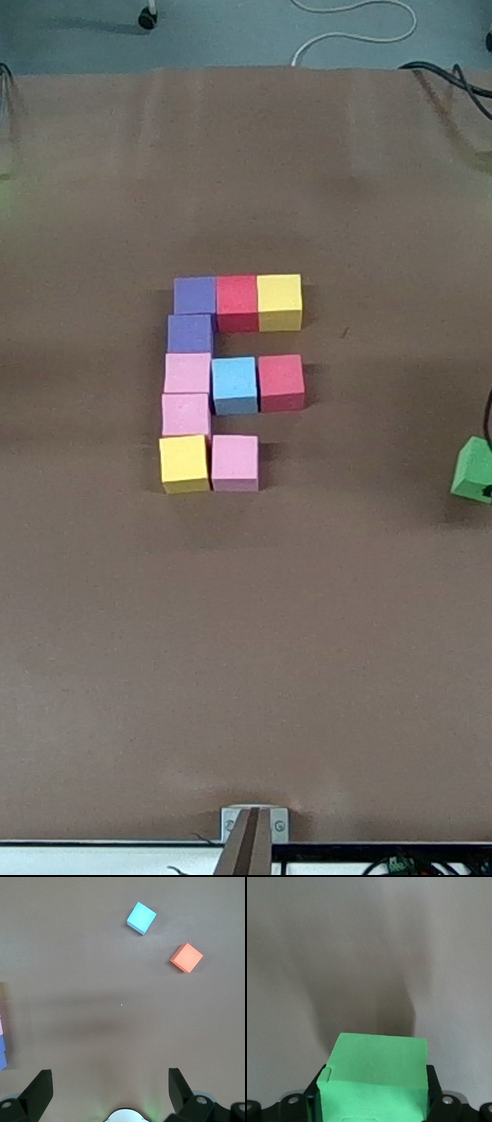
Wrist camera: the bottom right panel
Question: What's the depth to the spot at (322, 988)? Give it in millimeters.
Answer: 197 mm

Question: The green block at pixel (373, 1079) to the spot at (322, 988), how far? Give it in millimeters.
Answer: 91 mm

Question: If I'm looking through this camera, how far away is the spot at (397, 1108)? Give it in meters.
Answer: 0.131 m

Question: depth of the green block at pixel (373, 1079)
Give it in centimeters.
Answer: 13.1 cm

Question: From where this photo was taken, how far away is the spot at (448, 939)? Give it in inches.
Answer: 6.9 in

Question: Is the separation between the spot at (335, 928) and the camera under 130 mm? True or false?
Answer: false

